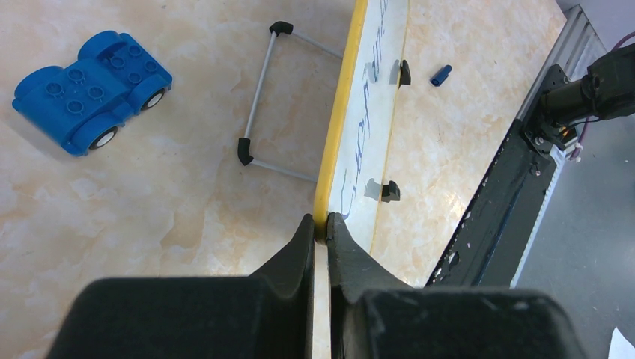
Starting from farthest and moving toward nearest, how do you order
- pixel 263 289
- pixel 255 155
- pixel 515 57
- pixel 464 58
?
pixel 515 57
pixel 464 58
pixel 255 155
pixel 263 289

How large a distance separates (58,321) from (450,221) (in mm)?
402

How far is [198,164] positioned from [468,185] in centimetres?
34.9

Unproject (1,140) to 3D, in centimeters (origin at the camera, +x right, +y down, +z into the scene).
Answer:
(-22.6, -2.7, 22.5)

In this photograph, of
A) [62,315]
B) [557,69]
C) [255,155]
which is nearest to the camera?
[62,315]

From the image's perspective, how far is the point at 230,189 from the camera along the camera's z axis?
0.29 metres

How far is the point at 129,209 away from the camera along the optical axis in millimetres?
254

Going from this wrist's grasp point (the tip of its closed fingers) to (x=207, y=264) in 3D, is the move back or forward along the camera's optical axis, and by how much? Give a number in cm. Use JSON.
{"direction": "forward", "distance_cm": 12.5}

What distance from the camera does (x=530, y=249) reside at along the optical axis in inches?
18.89

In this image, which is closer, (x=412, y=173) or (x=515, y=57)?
(x=412, y=173)

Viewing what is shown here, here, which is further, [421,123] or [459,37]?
[459,37]

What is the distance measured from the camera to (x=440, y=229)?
1.337ft

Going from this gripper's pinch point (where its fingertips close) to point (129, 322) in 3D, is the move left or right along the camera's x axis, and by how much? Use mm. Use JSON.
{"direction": "left", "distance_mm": 19}

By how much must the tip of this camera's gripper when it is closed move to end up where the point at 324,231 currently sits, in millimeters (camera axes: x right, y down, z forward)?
(1, 0, -29)

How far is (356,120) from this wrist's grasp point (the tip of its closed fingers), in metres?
0.06

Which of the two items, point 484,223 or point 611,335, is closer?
point 484,223

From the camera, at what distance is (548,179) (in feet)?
1.74

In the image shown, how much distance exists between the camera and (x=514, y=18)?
0.56 m

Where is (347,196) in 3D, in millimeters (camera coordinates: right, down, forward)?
(13, 9, 172)

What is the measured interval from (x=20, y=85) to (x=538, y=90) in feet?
2.21

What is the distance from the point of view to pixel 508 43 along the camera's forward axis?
54.2 centimetres

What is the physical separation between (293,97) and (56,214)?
8.75 inches

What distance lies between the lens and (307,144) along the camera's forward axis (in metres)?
0.33

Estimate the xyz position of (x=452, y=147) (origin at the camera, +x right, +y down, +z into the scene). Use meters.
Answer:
(0.177, -0.043, 0.439)

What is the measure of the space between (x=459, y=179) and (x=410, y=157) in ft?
0.29

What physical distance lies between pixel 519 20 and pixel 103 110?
0.65m

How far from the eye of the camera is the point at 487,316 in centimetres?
3.2
